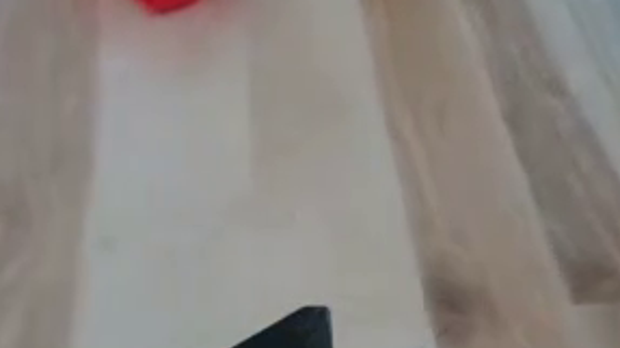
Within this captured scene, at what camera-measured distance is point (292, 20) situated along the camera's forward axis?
0.269 m

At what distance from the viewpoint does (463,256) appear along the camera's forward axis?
0.658 feet

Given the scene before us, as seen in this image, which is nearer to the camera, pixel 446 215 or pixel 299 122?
pixel 446 215

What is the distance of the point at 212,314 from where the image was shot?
0.183 m

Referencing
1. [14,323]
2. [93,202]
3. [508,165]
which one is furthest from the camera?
[508,165]

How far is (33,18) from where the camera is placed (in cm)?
25.4

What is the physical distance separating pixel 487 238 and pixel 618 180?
0.194 ft

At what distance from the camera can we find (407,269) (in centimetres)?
19.6

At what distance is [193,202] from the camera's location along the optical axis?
207 mm

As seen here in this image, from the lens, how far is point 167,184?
0.690ft

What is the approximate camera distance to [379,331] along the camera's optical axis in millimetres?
182

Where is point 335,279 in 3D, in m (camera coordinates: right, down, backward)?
(0.008, 0.029, -0.192)

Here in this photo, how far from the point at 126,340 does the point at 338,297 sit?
52mm

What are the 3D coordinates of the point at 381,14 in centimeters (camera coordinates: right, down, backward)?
(2.8, -6.1, -27.7)

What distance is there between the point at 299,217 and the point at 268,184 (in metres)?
0.014

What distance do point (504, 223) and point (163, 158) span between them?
102mm

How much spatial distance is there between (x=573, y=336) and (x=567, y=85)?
0.371ft

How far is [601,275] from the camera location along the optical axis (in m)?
0.199

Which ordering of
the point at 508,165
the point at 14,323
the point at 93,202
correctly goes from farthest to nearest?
the point at 508,165 → the point at 93,202 → the point at 14,323

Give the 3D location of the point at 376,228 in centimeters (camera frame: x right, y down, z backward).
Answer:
(2.0, 1.6, -20.5)

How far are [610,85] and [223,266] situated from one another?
167 millimetres

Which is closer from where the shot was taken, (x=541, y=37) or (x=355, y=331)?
(x=355, y=331)

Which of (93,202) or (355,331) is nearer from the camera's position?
(355,331)
